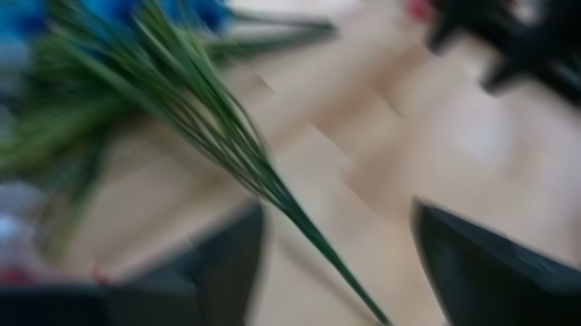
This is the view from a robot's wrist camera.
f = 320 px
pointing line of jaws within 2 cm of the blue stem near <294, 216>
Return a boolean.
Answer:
false
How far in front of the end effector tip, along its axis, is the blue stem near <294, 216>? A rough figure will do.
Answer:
5 cm
